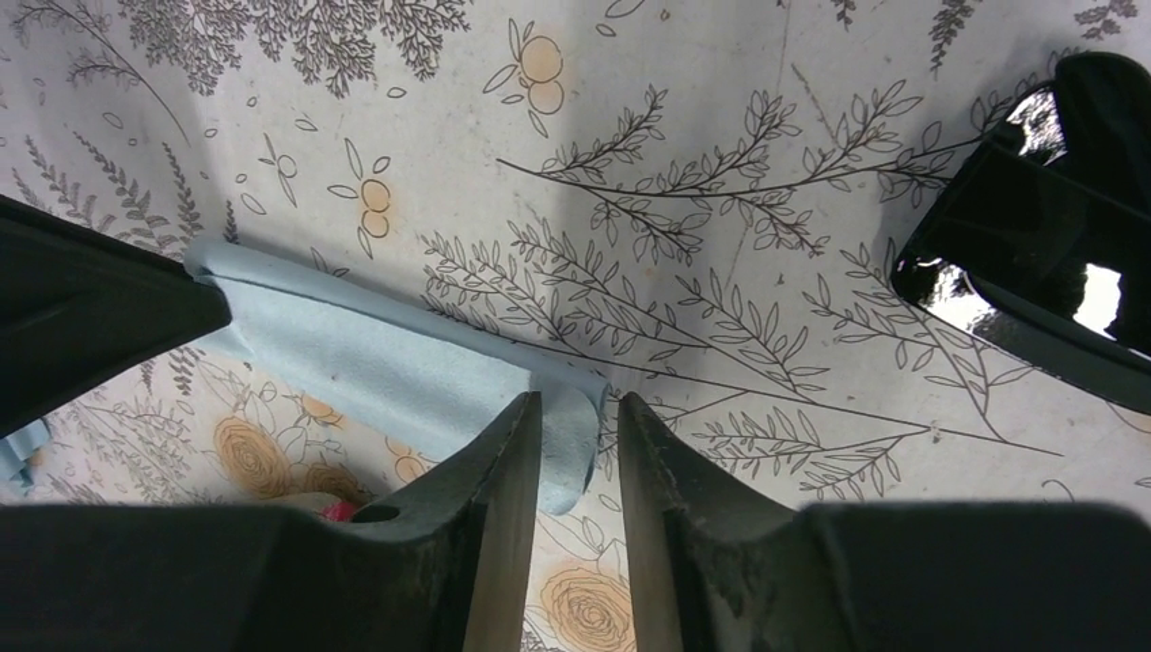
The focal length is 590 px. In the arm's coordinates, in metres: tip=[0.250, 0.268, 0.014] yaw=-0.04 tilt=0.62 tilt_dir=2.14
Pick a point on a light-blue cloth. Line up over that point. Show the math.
Light-blue cloth: at (417, 374)
Where the gripper would land: (581, 400)
Offset right in the picture ≈ -0.051 m
Offset up in the picture ≈ -0.001 m
Picture right, in the arm's axes = (cos(yaw), sin(yaw)) = (cos(-0.04), sin(-0.04)) = (0.999, -0.040)
Picture up, in the arm's axes = (-sin(yaw), cos(yaw)) = (0.040, 0.999)
Move = offset right × picture right + offset up × picture up = -0.051 × (0.999, -0.040) + (-0.001) × (0.040, 0.999) = (-0.051, 0.001) m
New position = tip + move = (0.250, 0.268) + (-0.051, 0.001) = (0.199, 0.269) m
Distance to move = √((-0.051)² + 0.001²) = 0.051 m
Already lined up (within 0.02 m)? 0.051 ≥ 0.02, so no
